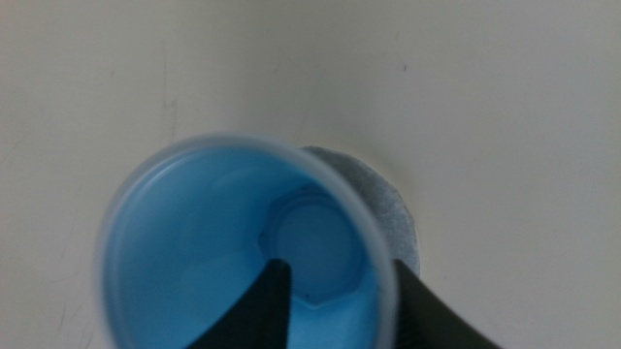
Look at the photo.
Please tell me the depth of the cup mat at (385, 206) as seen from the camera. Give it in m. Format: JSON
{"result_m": 0.155}
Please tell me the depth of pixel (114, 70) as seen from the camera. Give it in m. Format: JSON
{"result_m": 0.189}
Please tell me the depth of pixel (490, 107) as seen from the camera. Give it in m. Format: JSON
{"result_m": 0.149}
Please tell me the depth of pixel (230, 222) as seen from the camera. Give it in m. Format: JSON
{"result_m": 0.162}
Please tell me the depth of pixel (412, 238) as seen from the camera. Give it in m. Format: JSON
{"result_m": 0.153}
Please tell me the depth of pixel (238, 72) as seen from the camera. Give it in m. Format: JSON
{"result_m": 0.173}
